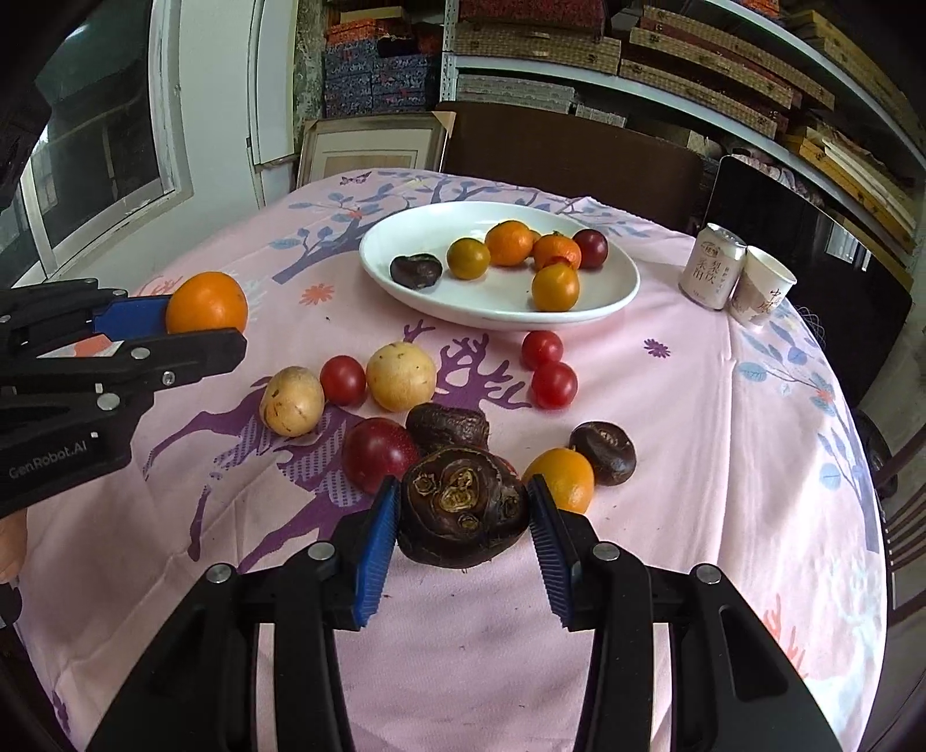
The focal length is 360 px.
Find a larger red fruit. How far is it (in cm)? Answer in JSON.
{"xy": [377, 448], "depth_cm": 15.9}
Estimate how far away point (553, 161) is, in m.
0.93
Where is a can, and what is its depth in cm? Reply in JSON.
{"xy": [718, 257], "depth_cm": 29.2}
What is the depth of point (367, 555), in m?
0.08
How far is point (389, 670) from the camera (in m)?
0.12
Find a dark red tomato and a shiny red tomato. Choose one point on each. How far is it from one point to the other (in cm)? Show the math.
Dark red tomato: pixel (342, 377), depth ≈ 19.7 cm
Shiny red tomato: pixel (554, 384), depth ≈ 20.8 cm
Gap across the image ≈ 12.4 cm
Depth gap = 20.8 - 19.7 = 1.1 cm
Distance = sqrt(gap across the image^2 + depth gap^2) = sqrt(12.4^2 + 1.1^2) = 12.4 cm
